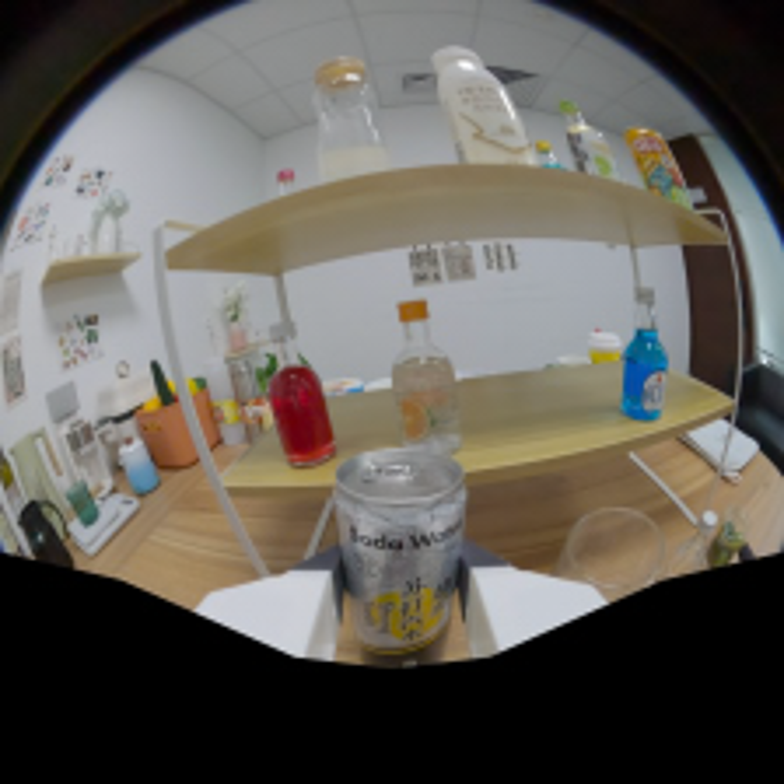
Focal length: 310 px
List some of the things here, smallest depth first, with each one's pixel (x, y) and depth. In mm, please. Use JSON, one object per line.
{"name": "blue bottle", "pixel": [645, 362], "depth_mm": 160}
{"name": "clear bottle with orange cap", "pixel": [425, 393], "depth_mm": 175}
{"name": "red glass bottle", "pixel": [299, 407], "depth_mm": 190}
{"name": "orange storage box", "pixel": [166, 435], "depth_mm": 531}
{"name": "yellow cup with white lid", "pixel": [603, 348], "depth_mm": 554}

